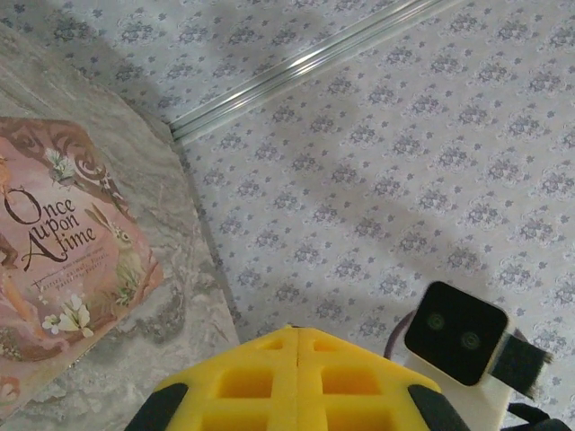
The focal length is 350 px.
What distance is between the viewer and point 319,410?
56 millimetres

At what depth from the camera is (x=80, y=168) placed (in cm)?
31.5

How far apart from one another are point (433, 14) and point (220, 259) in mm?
659

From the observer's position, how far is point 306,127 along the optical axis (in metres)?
0.735

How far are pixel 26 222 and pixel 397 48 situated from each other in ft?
2.294

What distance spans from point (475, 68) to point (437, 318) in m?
0.643

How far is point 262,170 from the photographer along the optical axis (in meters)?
0.750

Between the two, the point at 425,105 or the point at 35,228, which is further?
the point at 425,105

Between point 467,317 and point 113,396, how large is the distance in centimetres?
34.4

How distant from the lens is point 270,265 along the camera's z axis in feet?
2.356

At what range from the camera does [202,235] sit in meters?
0.680

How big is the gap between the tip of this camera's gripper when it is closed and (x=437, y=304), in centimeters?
12.1

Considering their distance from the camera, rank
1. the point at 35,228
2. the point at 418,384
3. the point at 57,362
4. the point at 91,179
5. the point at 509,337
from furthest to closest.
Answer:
the point at 91,179 → the point at 35,228 → the point at 57,362 → the point at 509,337 → the point at 418,384

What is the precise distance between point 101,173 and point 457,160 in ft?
1.923

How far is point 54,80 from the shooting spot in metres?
0.462

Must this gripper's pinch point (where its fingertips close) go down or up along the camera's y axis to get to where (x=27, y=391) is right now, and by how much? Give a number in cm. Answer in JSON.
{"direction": "down", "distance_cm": 6.6}

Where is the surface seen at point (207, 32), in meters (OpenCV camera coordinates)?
(-0.141, -0.306, 0.584)

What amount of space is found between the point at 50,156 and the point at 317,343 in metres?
0.302

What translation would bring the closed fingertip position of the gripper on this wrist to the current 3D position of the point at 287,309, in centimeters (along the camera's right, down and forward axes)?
(-1.1, 14.9, 60.5)

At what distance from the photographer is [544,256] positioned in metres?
0.594

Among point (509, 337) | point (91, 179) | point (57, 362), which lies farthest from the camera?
point (91, 179)

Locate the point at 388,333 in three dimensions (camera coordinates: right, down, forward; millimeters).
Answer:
(177, 215, 643)

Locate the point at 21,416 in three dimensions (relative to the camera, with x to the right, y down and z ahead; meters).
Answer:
(-0.208, 0.154, 0.269)

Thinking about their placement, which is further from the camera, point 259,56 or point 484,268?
point 259,56

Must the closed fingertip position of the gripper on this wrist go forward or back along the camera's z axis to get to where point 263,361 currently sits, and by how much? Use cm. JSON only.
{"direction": "back", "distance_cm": 2.1}

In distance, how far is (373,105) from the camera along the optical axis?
705mm
